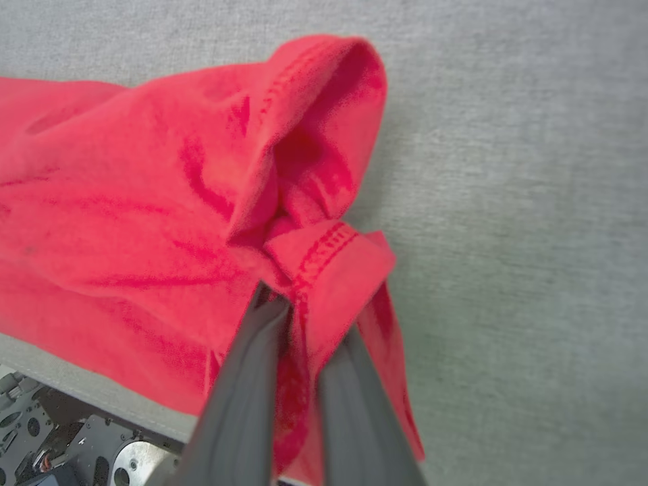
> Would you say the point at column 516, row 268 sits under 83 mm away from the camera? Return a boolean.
False
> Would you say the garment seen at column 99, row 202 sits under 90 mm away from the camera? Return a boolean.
False
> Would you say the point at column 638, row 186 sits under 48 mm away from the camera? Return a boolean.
False
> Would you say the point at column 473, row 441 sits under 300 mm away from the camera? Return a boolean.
True
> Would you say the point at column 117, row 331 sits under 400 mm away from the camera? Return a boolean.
True
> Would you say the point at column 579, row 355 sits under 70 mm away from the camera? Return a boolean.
False
